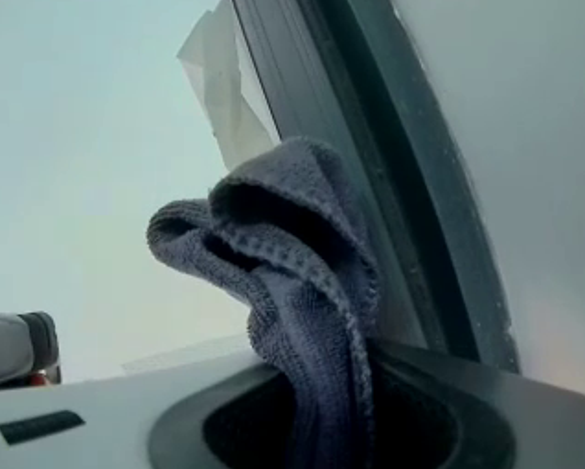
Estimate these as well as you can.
(1) Q: distance between pixel column 512, row 249 and the cloth @ column 284, row 278?
Solution: 86 mm
(2) Pixel column 512, row 249 or pixel column 236, row 328: which one is farther away from the camera?
Solution: pixel column 236, row 328
(3) distance from camera to the cloth @ column 284, row 278?
Solution: 93 mm
(4) What depth does the camera see pixel column 398, row 80 at?
Solution: 95 mm
(5) Is pixel column 499, row 127 less than 50 mm away from where the picture was taken? Answer yes or no.
Solution: no
(6) How far away from the viewer does pixel column 528, row 322 sit?
Solution: 88 mm
(7) Is the gap between the camera and pixel column 308, row 387 smaller than 40 mm? Answer yes or no.
Solution: no
